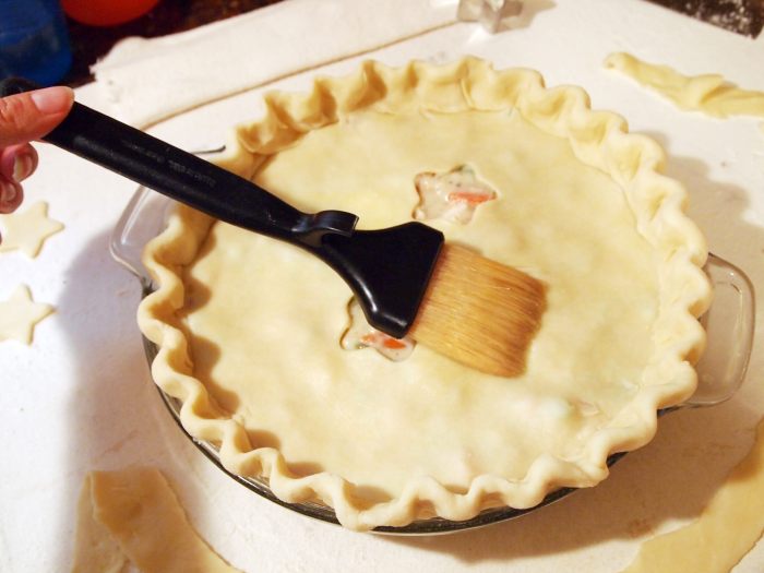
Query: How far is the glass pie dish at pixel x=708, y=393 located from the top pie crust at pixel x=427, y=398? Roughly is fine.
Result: 12 cm
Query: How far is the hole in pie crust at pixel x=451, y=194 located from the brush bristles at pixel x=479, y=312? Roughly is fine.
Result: 8 cm
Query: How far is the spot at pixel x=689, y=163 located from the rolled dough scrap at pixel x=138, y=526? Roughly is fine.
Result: 33 cm
